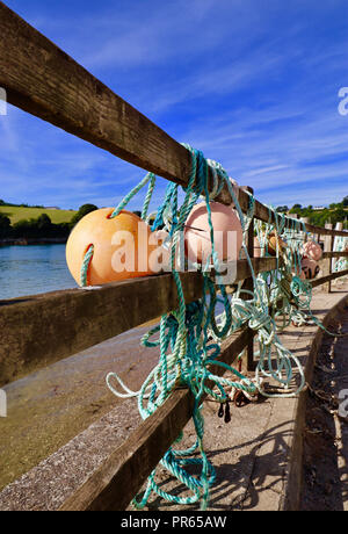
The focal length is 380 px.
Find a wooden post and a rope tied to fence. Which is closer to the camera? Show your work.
Wooden post: at (249, 288), depth ~ 210.8 cm
Rope tied to fence: at (203, 330), depth ~ 134.1 cm
Depths: 134.1 < 210.8
Closer to the camera: rope tied to fence
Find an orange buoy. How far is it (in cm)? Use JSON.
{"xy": [110, 247], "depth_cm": 96.8}
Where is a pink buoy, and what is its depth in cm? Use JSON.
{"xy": [220, 233], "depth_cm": 134.5}
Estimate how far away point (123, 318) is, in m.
0.900
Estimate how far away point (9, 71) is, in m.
0.607
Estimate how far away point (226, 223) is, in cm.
136.9
